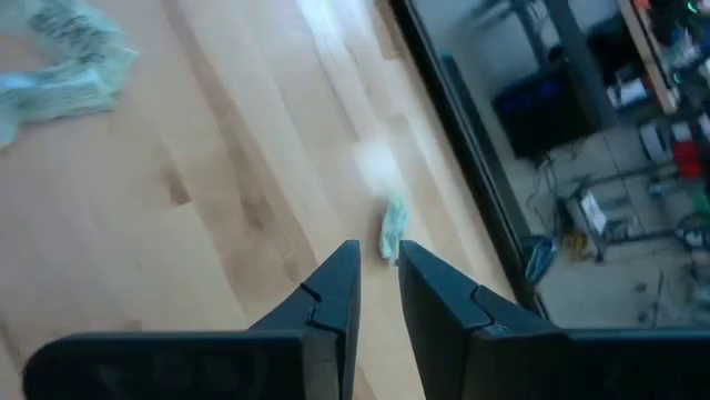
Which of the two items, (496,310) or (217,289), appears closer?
(496,310)

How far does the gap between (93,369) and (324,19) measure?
32.5 centimetres

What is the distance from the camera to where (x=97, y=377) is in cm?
3.5

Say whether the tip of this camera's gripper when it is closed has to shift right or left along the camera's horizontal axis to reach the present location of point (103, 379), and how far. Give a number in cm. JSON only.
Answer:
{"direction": "left", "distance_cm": 3.5}

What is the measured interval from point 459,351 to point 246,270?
169 mm

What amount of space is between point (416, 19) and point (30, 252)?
385mm

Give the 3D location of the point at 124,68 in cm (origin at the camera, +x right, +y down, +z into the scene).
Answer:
(-12.1, -6.9, 19.0)

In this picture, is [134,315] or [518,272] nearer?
[134,315]

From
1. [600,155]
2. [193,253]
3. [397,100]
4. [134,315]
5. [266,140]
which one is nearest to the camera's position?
[134,315]

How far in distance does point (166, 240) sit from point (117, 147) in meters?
0.053

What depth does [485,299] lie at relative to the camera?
0.068 meters

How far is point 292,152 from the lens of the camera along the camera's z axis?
0.830 ft

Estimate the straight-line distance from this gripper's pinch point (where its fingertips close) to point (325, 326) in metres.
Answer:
0.051

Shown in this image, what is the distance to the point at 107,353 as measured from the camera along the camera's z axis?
1.36 inches

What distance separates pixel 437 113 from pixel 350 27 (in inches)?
5.11

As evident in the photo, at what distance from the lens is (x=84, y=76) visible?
172mm

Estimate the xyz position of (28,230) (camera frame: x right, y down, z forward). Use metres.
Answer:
(-0.138, 0.014, 0.152)

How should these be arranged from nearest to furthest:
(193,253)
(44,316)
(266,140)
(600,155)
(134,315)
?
(44,316), (134,315), (193,253), (266,140), (600,155)

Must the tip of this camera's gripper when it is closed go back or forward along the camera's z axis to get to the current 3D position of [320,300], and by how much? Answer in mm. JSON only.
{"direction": "back", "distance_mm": 40}

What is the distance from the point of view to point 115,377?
35mm

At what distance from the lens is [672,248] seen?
2210mm

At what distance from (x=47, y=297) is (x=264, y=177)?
12.3 cm

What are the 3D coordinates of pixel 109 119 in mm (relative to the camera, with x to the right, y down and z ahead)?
(-125, -40, 183)

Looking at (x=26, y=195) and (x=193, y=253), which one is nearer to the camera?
(x=26, y=195)

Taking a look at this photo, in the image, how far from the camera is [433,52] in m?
0.397

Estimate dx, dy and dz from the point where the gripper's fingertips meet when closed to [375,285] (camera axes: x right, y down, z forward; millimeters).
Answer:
(6, 46, 161)

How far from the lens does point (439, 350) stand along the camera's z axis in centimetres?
7.1
